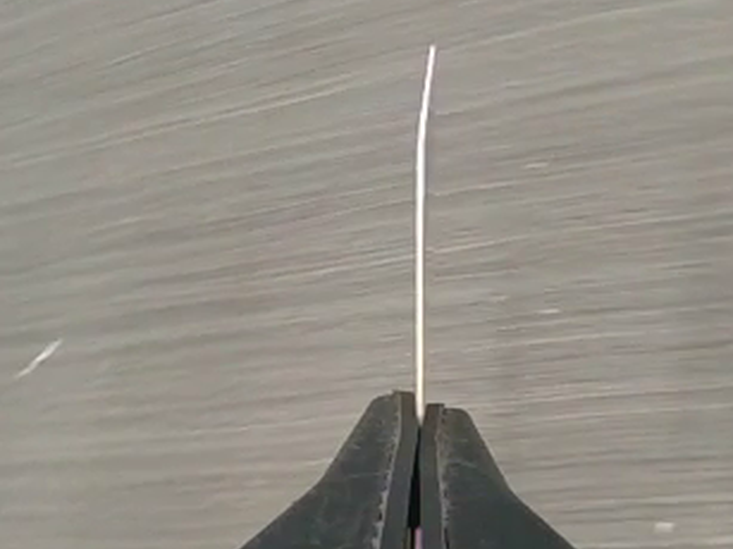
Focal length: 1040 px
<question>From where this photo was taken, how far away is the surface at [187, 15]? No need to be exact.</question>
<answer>~0.55 m</answer>
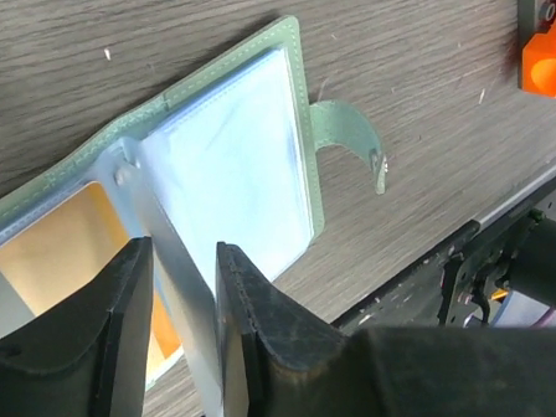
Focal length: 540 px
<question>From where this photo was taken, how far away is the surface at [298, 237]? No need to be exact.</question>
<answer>~0.24 m</answer>
